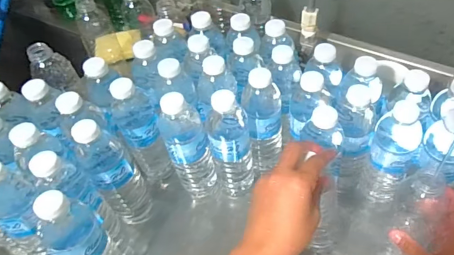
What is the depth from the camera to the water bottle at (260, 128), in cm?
58.1
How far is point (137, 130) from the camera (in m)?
0.56
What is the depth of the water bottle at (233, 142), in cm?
56.5
